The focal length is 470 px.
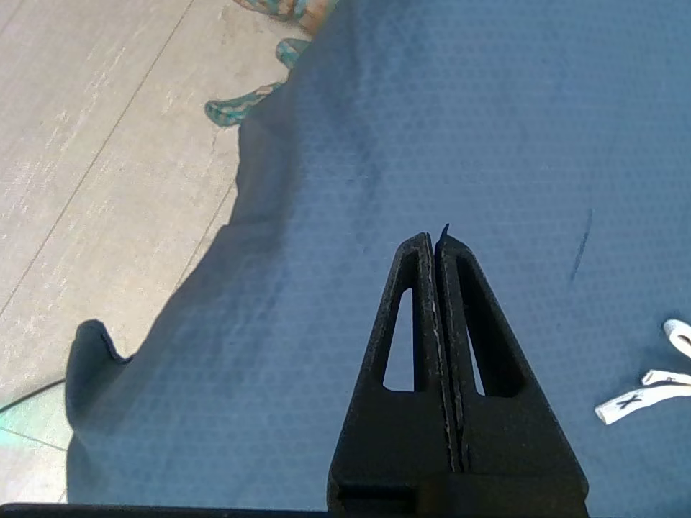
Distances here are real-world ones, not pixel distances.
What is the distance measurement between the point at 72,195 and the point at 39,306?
17.6 centimetres

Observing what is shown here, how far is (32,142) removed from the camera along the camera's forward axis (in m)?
0.746

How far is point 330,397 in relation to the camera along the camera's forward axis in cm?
23.7

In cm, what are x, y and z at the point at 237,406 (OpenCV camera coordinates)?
(-5.4, 7.4, 23.8)

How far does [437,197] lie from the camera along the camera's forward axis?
9.79 inches

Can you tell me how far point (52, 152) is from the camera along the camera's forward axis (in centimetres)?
75.2

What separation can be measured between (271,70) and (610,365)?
74.5 cm

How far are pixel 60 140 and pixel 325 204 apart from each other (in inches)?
26.80

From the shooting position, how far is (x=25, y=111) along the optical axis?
74.5cm

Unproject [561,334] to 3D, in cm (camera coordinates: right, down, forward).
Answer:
(12.6, 4.5, 26.2)

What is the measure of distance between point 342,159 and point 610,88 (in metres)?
0.176

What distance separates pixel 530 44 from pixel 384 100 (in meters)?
0.096

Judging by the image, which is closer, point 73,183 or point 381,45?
point 381,45

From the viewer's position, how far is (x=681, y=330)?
270 millimetres

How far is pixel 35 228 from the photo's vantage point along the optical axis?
0.745m

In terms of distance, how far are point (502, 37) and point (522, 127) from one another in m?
0.053

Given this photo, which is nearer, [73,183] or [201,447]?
[201,447]

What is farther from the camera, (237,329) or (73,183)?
(73,183)

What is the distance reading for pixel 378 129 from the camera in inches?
9.81

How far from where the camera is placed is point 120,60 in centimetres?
77.6

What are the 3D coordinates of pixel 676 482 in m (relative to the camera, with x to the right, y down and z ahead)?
(0.213, 0.144, 0.276)
